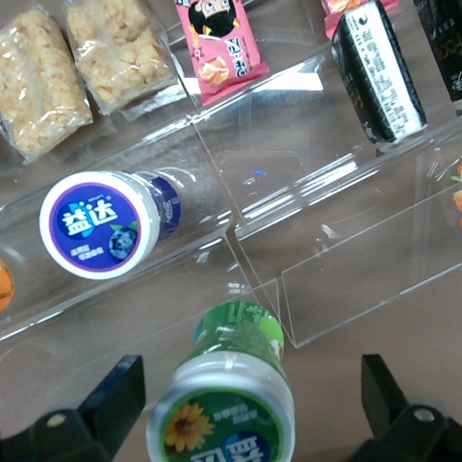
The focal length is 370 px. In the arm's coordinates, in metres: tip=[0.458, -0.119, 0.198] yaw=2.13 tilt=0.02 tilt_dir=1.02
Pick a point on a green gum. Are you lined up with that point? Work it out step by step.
Green gum: at (225, 405)
Going straight down, the gripper lands at: (256, 358)
Error right in the picture ≈ -0.010 m
Error up in the picture ≈ -0.004 m
Picture right, in the arm's axes = (cos(yaw), sin(yaw)) = (cos(2.13), sin(2.13)) = (-0.531, 0.848)
Picture up, in the arm's axes = (-sin(yaw), cos(yaw)) = (-0.848, -0.531)
Move = error right × picture right + error up × picture up = -0.010 × (-0.531, 0.848) + (-0.004) × (-0.848, -0.531) = (0.009, -0.006) m
New position = tip + move = (0.458, -0.119) + (0.009, -0.006) = (0.467, -0.125) m
Distance to move = √(0.009² + (-0.006)²) = 0.011 m
Lined up (within 0.02 m)? 0.011 < 0.02, so yes
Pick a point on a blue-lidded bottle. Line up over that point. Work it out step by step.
Blue-lidded bottle: at (103, 224)
Going straight down, the gripper lands at: (256, 358)
Error right in the picture ≈ -0.076 m
Error up in the picture ≈ 0.054 m
Picture right, in the arm's axes = (cos(yaw), sin(yaw)) = (cos(2.13), sin(2.13)) = (-0.531, 0.848)
Picture up, in the arm's axes = (-sin(yaw), cos(yaw)) = (-0.848, -0.531)
Move = error right × picture right + error up × picture up = -0.076 × (-0.531, 0.848) + 0.054 × (-0.848, -0.531) = (-0.005, -0.093) m
New position = tip + move = (0.458, -0.119) + (-0.005, -0.093) = (0.453, -0.212) m
Distance to move = √((-0.005)² + (-0.093)²) = 0.093 m
Lined up to begin with (within 0.02 m)? 0.093 ≥ 0.02, so no
